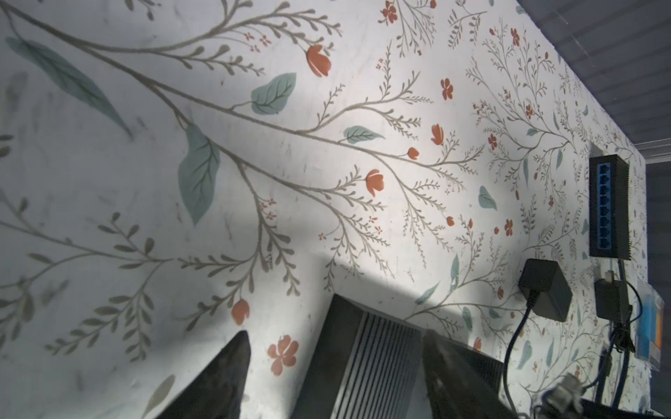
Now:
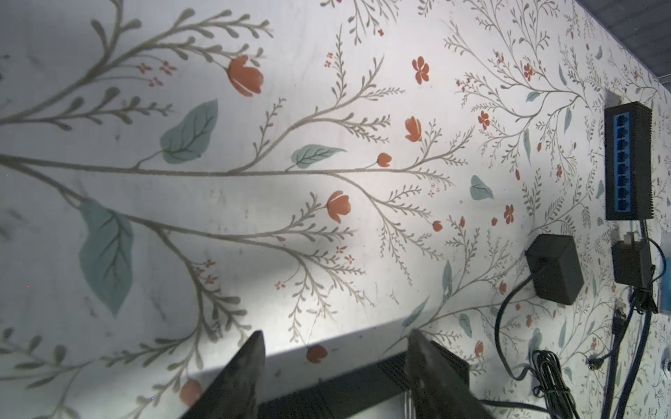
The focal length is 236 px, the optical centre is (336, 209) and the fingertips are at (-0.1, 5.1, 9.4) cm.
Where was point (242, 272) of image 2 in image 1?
[294, 217]
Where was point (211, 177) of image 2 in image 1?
[283, 132]
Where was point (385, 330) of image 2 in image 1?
[401, 302]
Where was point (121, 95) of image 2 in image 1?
[230, 52]
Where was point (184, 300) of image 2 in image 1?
[248, 228]
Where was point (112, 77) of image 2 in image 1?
[226, 37]
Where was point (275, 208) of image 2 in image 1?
[327, 170]
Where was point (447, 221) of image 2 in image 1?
[458, 220]
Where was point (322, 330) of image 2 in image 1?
[350, 286]
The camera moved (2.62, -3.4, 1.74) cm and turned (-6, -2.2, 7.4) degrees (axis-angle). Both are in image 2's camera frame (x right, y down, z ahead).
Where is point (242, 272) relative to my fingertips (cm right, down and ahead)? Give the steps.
Match in image 1: (294, 217)
Lens distortion: small
With the camera's turn undone = (294, 217) rotated by (6, 2.2, -7.4) degrees = (303, 197)
Parallax in y = 197 - 272 = -75 px
Pixels from centre = 197 - 209 = -12 px
Depth = (focal length · move down - pixels from centre · move ahead) / parallax = (236 · (-3.4) - (-12) · 1.74) / (-75) = (-802.4 - (-20.88)) / (-75) = -781.52 / (-75) = 10.4 cm
Right of the camera ≈ -4.2 cm
Down from the camera ≈ 2.6 cm
From the fingertips = (right, down, depth) - fingertips = (-4.2, 2.6, 10.4) - (-0.1, 5.1, 9.4) = (-4.1, -2.5, 1.0) cm
Between the fingers? no
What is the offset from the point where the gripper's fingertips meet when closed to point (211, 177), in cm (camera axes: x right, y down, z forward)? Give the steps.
Match in image 1: (283, 132)
Lens distortion: small
With the camera's turn undone = (283, 132) rotated by (6, 2.2, -7.4) degrees = (279, 112)
Parallax in x = 279 - 211 = 68 px
Pixels from centre = 279 - 336 = -57 px
Depth = (focal length · move right - pixels from centre · move ahead) / parallax = (236 · 2.62 - (-57) · 1.74) / 68 = (618.32 - (-99.18)) / 68 = 717.5 / 68 = 10.6 cm
Right of the camera = (x - centre x) · depth / focal length = (211 - 336) · 10.6 / 236 = -5.6 cm
Down from the camera = (y - centre y) · depth / focal length = (177 - 209) · 10.6 / 236 = -1.4 cm
From the fingertips = (right, down, depth) - fingertips = (-5.6, -1.4, 10.6) - (-0.1, 5.1, 9.4) = (-5.5, -6.5, 1.2) cm
Between the fingers? no
